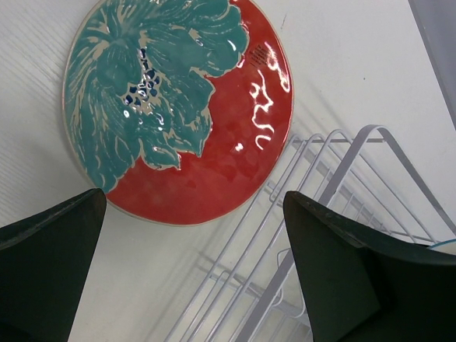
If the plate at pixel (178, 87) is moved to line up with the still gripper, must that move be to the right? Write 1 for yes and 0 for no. 1
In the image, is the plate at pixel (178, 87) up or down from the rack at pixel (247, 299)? up
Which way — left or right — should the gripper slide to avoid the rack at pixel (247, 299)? left
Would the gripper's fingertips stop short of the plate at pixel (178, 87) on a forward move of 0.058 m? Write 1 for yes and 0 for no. 1
